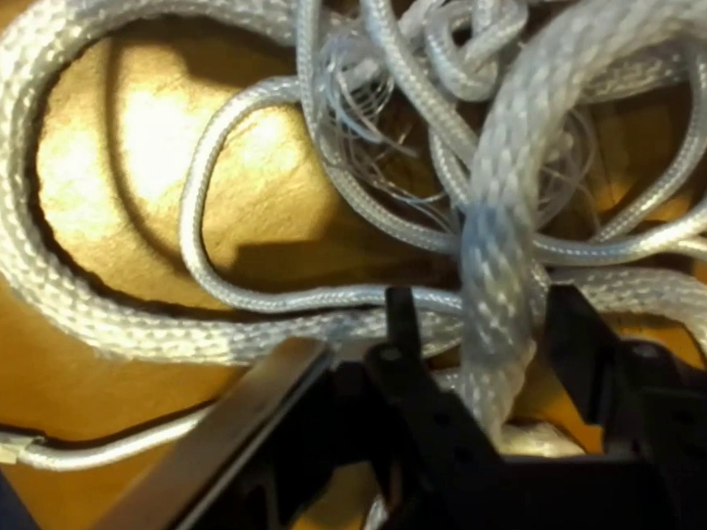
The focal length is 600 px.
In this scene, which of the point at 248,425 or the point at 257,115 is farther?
the point at 257,115

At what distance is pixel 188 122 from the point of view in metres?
0.169

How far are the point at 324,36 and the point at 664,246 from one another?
10.8cm

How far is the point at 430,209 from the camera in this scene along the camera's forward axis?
16.9 cm

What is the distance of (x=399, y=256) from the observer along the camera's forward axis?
177 millimetres

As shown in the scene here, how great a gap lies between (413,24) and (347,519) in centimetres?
16.1

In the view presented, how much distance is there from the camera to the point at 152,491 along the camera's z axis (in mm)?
86

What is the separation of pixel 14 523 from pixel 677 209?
1.373m

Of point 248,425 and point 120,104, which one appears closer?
point 248,425

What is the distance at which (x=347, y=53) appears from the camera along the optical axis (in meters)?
0.149

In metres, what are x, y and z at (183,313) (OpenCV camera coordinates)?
(-0.053, 0.015, 0.188)

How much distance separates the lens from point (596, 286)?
168 millimetres

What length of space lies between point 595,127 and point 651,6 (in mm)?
36

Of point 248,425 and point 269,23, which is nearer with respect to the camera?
point 248,425

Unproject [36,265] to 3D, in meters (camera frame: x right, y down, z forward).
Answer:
(-0.089, 0.000, 0.172)

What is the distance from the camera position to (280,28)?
6.11 inches

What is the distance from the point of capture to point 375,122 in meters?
0.162
